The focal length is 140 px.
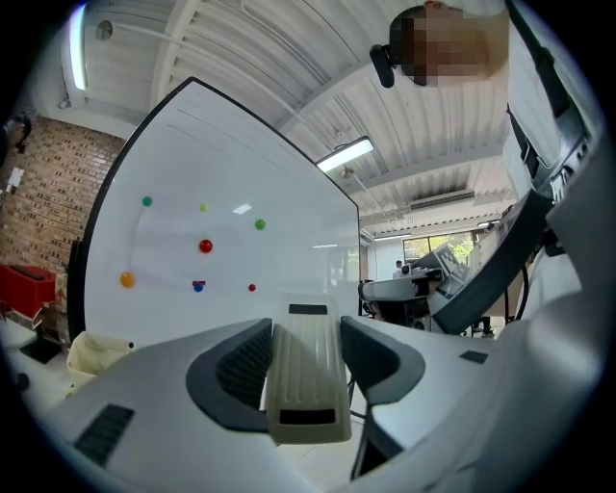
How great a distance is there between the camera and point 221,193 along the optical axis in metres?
0.363

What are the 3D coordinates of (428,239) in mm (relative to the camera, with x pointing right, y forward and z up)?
(4295, 4238, 111)

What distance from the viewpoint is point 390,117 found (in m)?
1.307

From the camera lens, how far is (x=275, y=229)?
19.59 inches

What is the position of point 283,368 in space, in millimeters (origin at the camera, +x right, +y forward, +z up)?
(-18, 88, -95)

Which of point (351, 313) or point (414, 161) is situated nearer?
point (351, 313)

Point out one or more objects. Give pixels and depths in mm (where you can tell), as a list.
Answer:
- whiteboard (192,163): 299 mm
- beige ribbed eraser (306,380)

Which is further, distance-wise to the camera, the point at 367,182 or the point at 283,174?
the point at 367,182

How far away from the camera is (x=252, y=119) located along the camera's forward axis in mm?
456

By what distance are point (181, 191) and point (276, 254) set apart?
0.338m

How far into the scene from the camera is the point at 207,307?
0.302 metres

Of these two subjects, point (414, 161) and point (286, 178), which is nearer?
point (286, 178)

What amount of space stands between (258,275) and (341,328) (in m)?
0.369

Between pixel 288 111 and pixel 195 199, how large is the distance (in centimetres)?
169.5

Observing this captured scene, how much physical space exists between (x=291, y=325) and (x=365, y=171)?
2835mm

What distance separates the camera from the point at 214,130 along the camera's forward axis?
34.3 cm

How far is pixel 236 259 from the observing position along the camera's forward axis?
37.9 centimetres

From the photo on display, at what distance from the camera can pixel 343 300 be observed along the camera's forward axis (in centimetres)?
78.4
